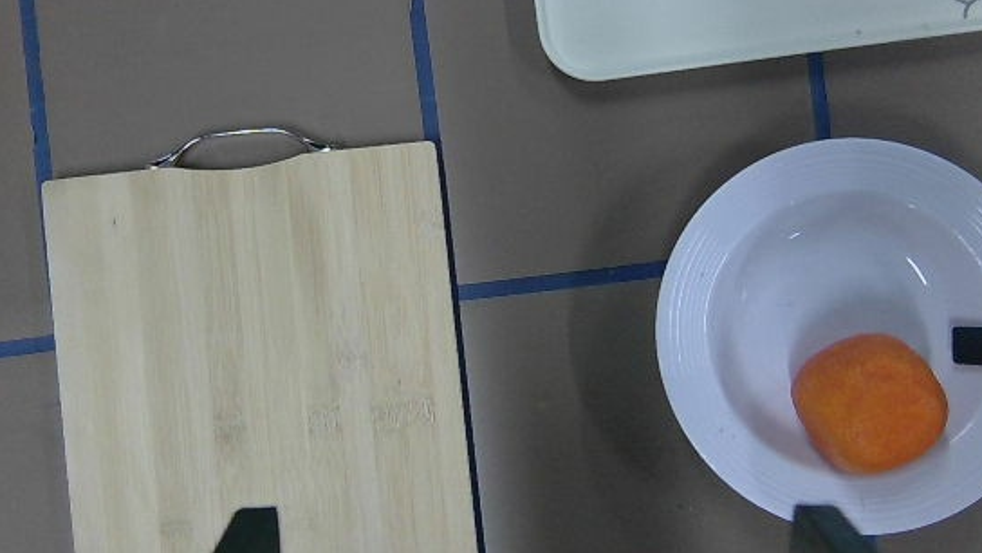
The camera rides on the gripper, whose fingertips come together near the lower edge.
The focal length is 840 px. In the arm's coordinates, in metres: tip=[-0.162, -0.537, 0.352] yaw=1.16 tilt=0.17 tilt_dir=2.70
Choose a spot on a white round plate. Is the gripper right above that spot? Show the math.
White round plate: at (842, 237)
Spot straight below the gripper: (487, 355)
Gap right in the image ≈ 0.212 m
Gap up in the image ≈ 0.066 m
Image right, in the arm's axes = (cos(yaw), sin(yaw)) = (cos(1.16), sin(1.16)) = (0.399, 0.917)
Image up, in the arm's axes = (-sin(yaw), cos(yaw)) = (-0.917, 0.399)
Move = gap right * image right + gap up * image up = 0.212 * (0.399, 0.917) + 0.066 * (-0.917, 0.399) = (0.024, 0.221) m
Goal = tip + move = (-0.162, -0.537) + (0.024, 0.221) = (-0.138, -0.316) m
Length of the move = sqrt(0.024^2 + 0.221^2) = 0.222 m
Lined up (within 0.02 m)? 0.222 >= 0.02, so no
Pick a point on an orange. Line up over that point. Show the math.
Orange: at (869, 400)
Spot straight below the gripper: (487, 355)
Gap right in the image ≈ 0.206 m
Gap up in the image ≈ -0.024 m
Image right, in the arm's axes = (cos(yaw), sin(yaw)) = (cos(1.16), sin(1.16)) = (0.399, 0.917)
Image up, in the arm's axes = (-sin(yaw), cos(yaw)) = (-0.917, 0.399)
Move = gap right * image right + gap up * image up = 0.206 * (0.399, 0.917) + (-0.024) * (-0.917, 0.399) = (0.104, 0.179) m
Goal = tip + move = (-0.162, -0.537) + (0.104, 0.179) = (-0.058, -0.358) m
Length of the move = sqrt(0.104^2 + 0.179^2) = 0.207 m
Already lined up (within 0.02 m)? 0.207 >= 0.02, so no
